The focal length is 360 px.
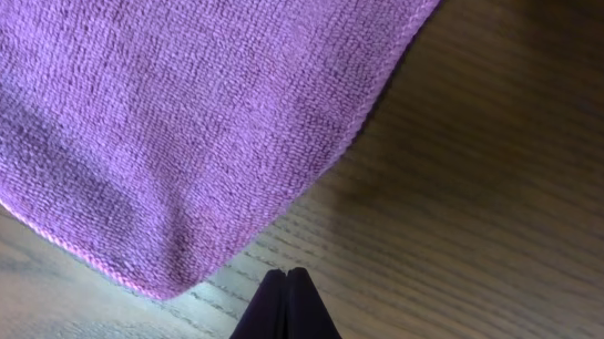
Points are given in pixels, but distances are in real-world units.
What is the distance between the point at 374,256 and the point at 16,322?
0.489 feet

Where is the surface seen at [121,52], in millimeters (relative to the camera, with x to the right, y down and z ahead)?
(-58, -37, 111)

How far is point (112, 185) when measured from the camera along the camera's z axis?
0.119 metres

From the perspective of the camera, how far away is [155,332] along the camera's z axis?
0.460 ft

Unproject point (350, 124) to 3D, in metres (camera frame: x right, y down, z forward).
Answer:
(0.015, -0.014, 0.115)

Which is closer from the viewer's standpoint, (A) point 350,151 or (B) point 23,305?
(A) point 350,151

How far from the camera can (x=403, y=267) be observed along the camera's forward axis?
5.05 inches

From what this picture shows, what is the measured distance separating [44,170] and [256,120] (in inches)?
2.99

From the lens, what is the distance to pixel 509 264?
12.6cm

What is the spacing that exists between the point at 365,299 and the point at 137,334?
9.1 cm

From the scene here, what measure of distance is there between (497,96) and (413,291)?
0.071 m

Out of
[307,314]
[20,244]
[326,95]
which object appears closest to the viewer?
[307,314]

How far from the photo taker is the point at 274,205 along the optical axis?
121 millimetres

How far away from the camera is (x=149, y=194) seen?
0.119m

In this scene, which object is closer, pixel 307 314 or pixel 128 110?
pixel 307 314

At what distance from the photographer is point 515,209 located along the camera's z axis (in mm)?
122

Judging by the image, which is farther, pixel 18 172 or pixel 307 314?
pixel 18 172

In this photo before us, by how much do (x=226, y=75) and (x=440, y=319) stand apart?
113 mm

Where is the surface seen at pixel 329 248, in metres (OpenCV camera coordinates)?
(0.010, 0.028, 0.128)

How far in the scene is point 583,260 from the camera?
12.5 centimetres

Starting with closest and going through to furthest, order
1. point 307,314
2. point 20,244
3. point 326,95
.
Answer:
point 307,314 < point 326,95 < point 20,244

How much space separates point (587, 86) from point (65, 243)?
0.579ft

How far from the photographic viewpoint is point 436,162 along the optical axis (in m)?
0.119
